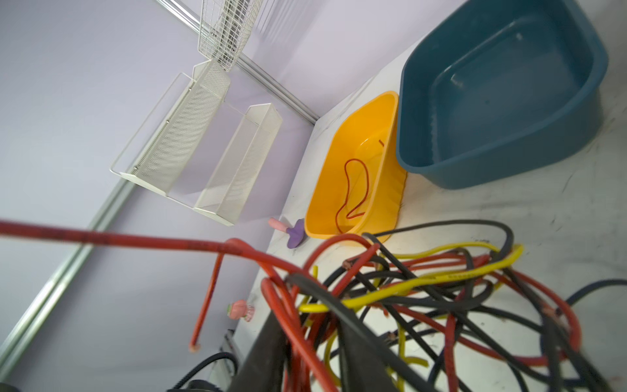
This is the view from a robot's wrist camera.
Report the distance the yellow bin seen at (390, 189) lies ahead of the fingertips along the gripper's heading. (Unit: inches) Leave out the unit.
7.9

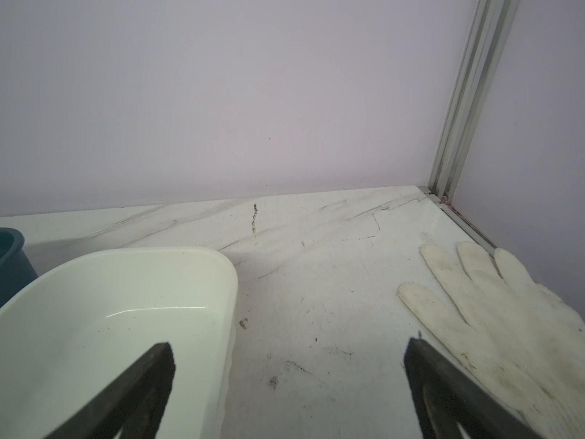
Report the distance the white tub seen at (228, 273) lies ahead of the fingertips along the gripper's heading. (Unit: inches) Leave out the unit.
3.5

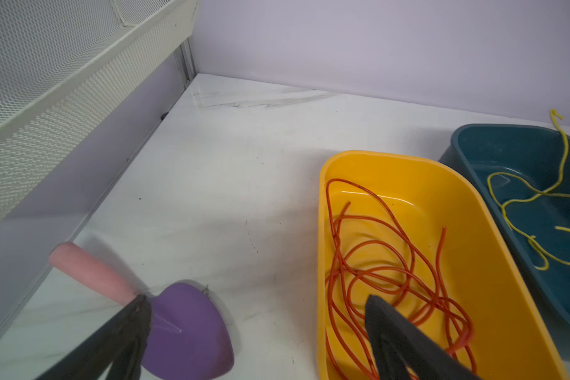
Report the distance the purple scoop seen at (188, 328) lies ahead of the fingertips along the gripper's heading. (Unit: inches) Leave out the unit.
2.6

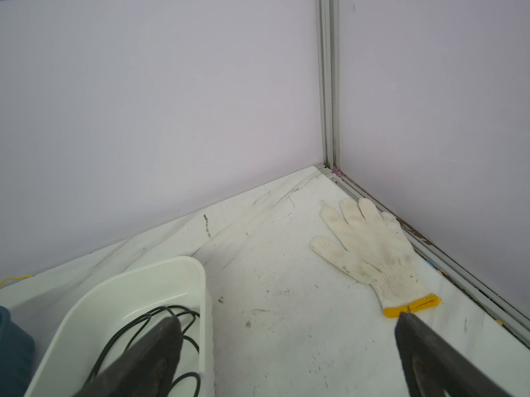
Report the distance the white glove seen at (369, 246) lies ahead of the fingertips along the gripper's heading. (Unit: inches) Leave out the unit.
8.6

